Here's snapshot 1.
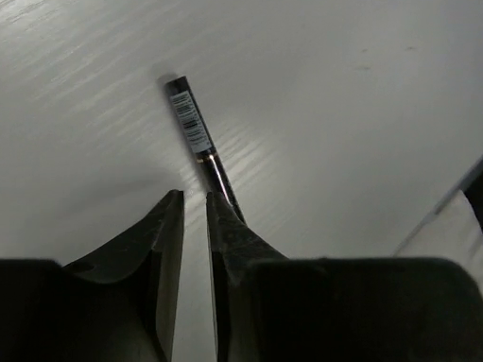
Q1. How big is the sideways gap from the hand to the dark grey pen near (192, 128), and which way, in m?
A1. 0.001 m left.

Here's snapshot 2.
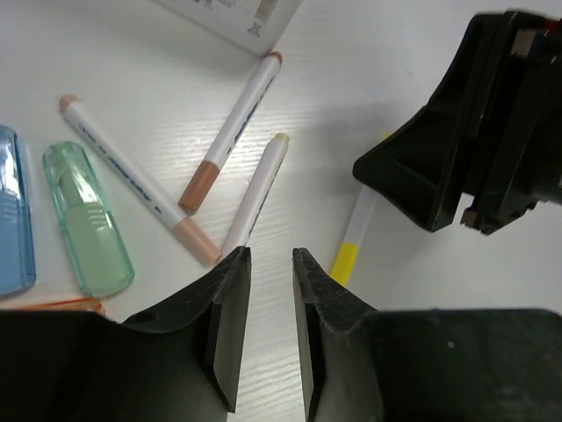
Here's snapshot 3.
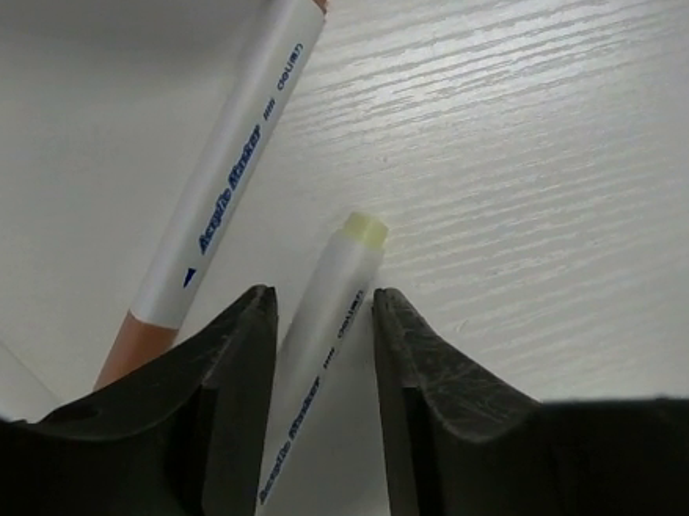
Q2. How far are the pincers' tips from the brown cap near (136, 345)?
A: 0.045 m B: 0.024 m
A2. A

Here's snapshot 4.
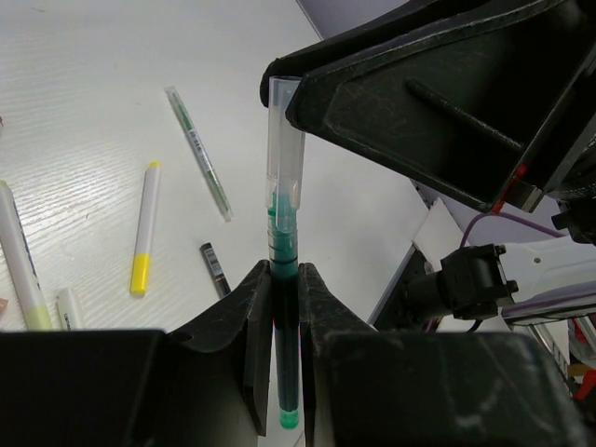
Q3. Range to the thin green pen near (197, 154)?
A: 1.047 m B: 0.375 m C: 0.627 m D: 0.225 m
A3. B

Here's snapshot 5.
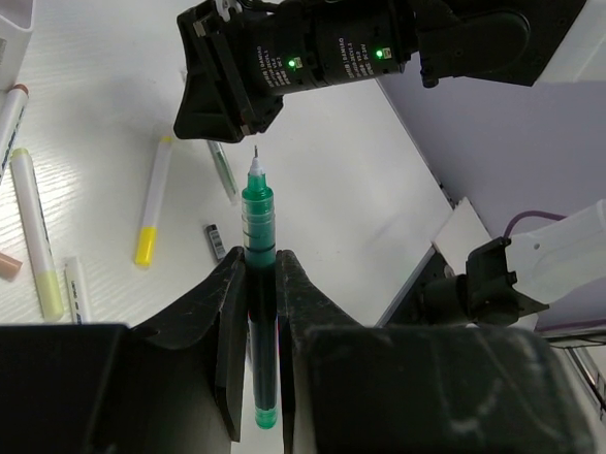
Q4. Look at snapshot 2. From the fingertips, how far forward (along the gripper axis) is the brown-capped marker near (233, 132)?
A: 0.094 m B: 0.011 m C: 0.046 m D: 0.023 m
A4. A

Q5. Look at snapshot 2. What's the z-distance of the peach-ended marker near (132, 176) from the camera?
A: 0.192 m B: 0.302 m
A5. A

